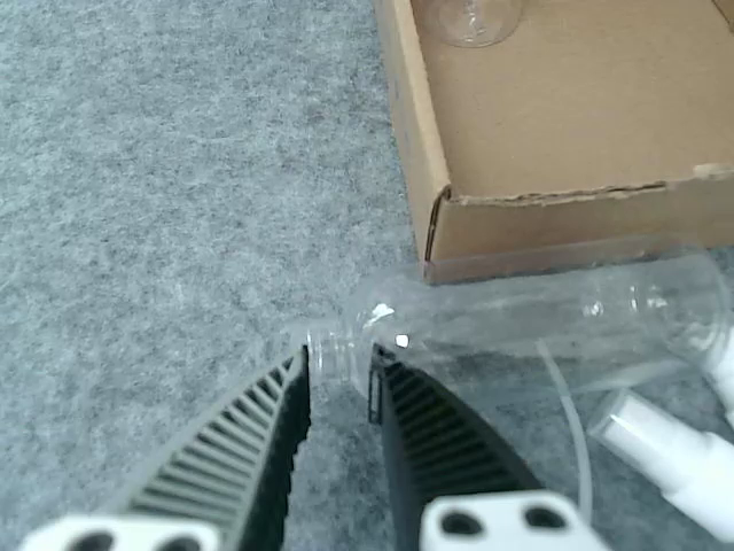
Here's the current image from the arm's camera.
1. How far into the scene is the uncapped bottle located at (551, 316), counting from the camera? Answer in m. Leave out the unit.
0.146
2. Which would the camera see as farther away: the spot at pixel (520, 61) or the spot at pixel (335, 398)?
spot at pixel (520, 61)
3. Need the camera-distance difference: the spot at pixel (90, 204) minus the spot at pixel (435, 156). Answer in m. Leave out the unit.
0.073
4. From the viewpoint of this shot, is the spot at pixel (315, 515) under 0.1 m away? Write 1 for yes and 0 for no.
0
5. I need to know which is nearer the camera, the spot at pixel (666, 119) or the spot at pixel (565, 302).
spot at pixel (565, 302)
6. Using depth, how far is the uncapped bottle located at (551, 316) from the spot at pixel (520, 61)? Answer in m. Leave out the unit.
0.129
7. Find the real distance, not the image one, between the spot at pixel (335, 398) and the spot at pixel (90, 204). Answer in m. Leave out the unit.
0.125
